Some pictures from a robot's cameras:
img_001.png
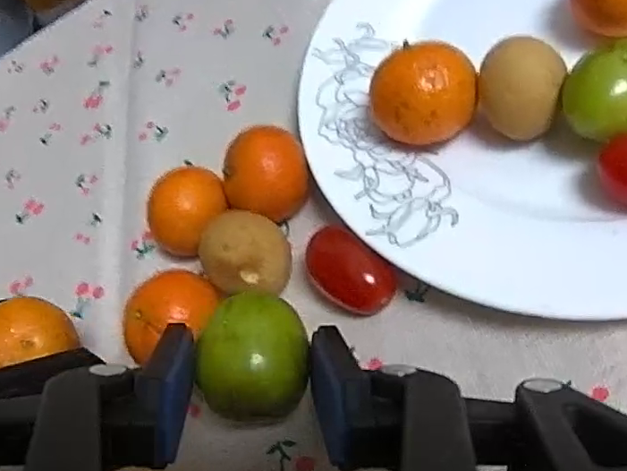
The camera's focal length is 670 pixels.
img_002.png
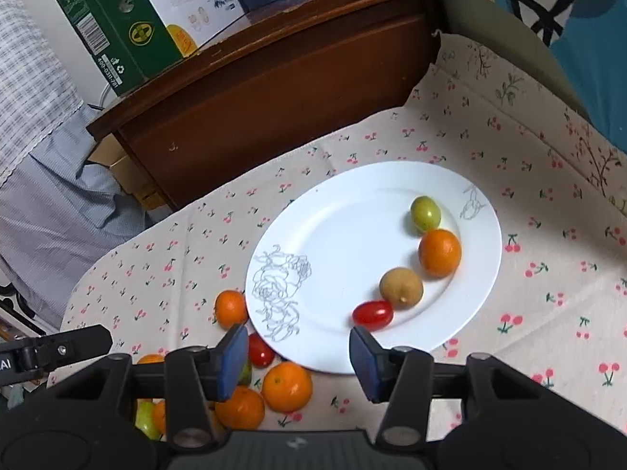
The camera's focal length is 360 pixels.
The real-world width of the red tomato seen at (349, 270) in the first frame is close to 18 millimetres.
